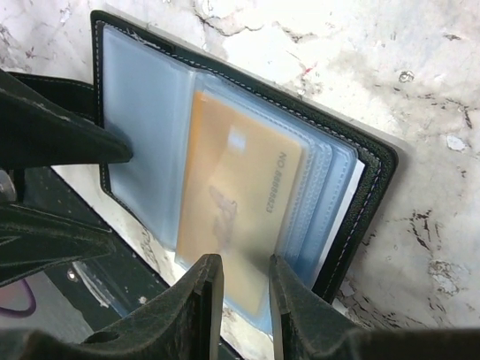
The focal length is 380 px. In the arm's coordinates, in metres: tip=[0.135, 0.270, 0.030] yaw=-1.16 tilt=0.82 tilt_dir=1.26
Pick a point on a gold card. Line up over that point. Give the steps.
Gold card: at (241, 157)
Spot straight below the gripper: (259, 255)
Error right in the picture ≈ -0.007 m
Error up in the picture ≈ 0.039 m
Picture right, in the arm's axes = (cos(yaw), sin(yaw)) = (cos(-1.16), sin(-1.16)) = (0.399, -0.917)
Picture up, in the arm's axes = (-sin(yaw), cos(yaw)) = (0.917, 0.399)
Move = error right · picture right + error up · picture up = -0.007 · (0.399, -0.917) + 0.039 · (0.917, 0.399) = (0.033, 0.022) m
Goal = tip + move = (0.135, 0.270) + (0.033, 0.022) = (0.168, 0.292) m
Length of the move = √(0.033² + 0.022²) = 0.040 m
Lined up to begin with (within 0.02 m)? 0.040 ≥ 0.02, so no
